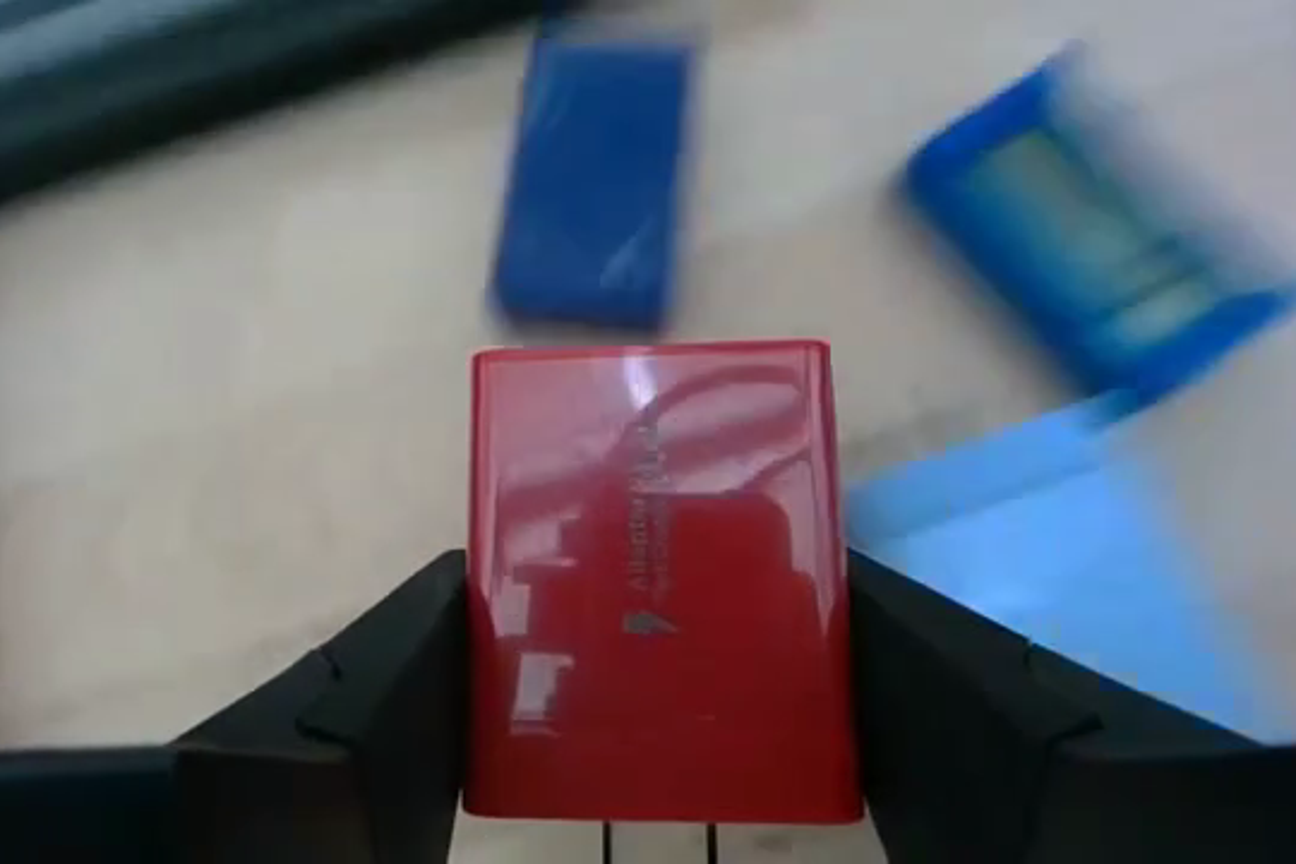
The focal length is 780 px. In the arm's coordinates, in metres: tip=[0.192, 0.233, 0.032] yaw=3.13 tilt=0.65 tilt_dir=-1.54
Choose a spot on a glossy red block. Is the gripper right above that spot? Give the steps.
Glossy red block: at (661, 577)
Spot straight below the gripper: (639, 574)
Error right in the picture ≈ 0.001 m
Error up in the picture ≈ -0.002 m
Picture right, in the arm's axes = (cos(yaw), sin(yaw)) = (cos(3.13), sin(3.13)) = (-1.000, 0.012)
Picture up, in the arm's axes = (-sin(yaw), cos(yaw)) = (-0.012, -1.000)
Move = error right × picture right + error up × picture up = 0.001 × (-1.000, 0.012) + (-0.002) × (-0.012, -1.000) = (-0.001, 0.002) m
Goal = tip + move = (0.192, 0.233) + (-0.001, 0.002) = (0.191, 0.235) m
Length of the move = √((-0.001)² + 0.002²) = 0.002 m
Lined up (within 0.02 m)? 0.002 < 0.02, so yes
